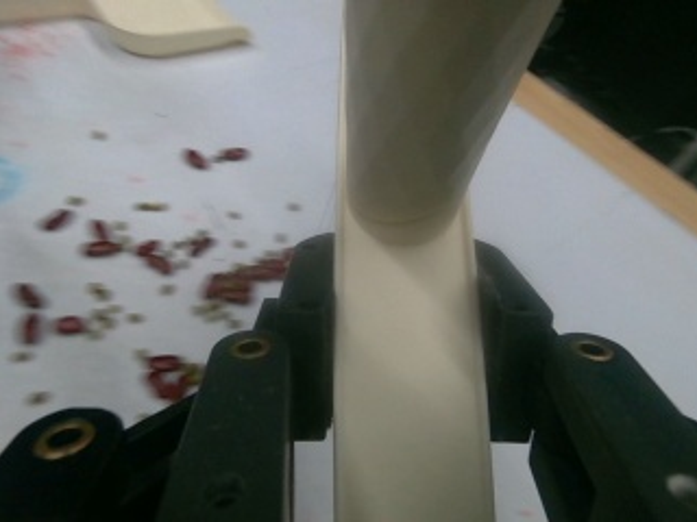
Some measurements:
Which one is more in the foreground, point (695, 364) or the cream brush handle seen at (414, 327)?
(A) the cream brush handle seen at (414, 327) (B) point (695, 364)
(A)
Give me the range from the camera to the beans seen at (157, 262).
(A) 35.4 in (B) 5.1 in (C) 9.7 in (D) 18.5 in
(C)
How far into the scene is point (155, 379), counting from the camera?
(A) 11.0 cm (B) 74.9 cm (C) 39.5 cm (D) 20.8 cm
(D)
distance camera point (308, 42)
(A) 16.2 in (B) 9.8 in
(A)
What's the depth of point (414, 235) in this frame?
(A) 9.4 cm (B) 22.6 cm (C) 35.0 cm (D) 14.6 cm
(A)
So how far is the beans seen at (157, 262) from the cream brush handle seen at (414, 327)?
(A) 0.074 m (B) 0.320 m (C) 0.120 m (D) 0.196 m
(D)
